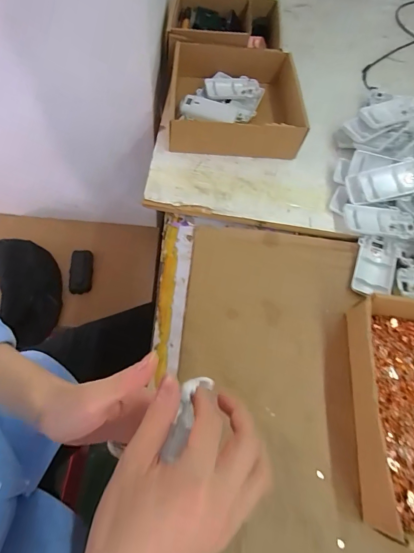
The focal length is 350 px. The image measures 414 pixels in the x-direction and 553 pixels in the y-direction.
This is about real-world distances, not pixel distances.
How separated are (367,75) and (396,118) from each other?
20.8 centimetres

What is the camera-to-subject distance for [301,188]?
516 millimetres

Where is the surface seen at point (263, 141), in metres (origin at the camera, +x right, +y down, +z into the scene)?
(0.082, -0.202, 0.479)

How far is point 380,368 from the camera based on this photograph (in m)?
0.419

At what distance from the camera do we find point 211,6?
1.925 ft

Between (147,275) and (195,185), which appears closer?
(195,185)

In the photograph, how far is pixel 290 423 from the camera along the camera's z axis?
1.373ft

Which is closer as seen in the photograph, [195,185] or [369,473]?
[369,473]

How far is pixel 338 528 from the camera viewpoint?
0.391m

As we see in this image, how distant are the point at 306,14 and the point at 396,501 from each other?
83.7 cm

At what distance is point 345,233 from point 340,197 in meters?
0.054

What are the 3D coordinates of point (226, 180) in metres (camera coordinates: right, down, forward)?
(0.029, -0.152, 0.506)

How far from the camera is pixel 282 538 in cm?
38.1

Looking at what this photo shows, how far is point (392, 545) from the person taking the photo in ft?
1.283

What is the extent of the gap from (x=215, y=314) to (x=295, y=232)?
169 millimetres

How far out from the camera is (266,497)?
39.2 centimetres

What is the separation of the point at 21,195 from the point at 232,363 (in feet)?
2.220

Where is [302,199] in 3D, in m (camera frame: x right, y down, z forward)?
(0.141, -0.122, 0.509)

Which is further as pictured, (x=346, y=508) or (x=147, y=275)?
(x=147, y=275)

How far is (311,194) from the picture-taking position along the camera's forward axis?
51.3 cm

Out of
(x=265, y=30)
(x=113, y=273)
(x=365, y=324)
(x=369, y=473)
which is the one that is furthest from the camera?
(x=113, y=273)

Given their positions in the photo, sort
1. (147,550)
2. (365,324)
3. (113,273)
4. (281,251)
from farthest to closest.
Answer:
(113,273), (281,251), (365,324), (147,550)

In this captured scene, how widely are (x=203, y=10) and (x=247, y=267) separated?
0.513 m
